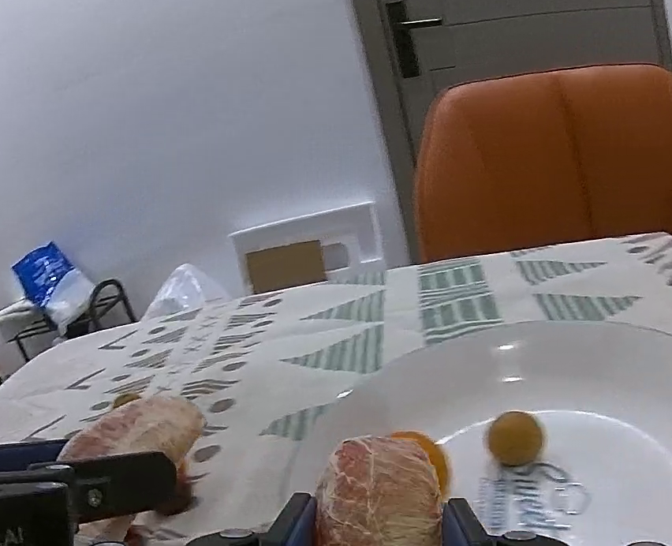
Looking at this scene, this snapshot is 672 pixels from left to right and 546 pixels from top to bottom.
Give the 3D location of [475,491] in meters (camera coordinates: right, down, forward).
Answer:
(0.061, 0.095, 0.240)

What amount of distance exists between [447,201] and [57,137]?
5.356 feet

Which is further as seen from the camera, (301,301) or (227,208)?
(227,208)

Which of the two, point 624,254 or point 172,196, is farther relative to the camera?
point 172,196

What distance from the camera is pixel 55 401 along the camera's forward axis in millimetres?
476

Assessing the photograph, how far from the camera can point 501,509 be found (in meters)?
0.23

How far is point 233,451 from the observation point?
12.78 inches

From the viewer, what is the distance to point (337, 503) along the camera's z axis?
0.419ft

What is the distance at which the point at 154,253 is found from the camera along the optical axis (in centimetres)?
191.9

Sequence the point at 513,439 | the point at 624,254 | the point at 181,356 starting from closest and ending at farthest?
the point at 513,439, the point at 624,254, the point at 181,356

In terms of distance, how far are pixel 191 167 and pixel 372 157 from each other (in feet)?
1.86

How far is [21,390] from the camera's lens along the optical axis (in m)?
0.53

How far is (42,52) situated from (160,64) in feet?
1.56

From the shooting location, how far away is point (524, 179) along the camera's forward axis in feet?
2.39

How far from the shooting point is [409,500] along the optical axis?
125 mm

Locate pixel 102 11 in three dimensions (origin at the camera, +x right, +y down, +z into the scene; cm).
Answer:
(-75.7, -86.9, 167.5)

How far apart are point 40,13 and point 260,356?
1.87 metres

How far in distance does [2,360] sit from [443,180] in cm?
200.0

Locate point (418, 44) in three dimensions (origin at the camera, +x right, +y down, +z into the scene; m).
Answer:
(0.219, -0.653, 1.572)

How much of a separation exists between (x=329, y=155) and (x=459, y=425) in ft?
4.95

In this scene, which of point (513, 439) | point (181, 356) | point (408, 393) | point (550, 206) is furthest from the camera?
point (550, 206)

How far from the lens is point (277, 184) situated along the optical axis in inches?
70.13

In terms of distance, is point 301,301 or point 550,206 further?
point 550,206
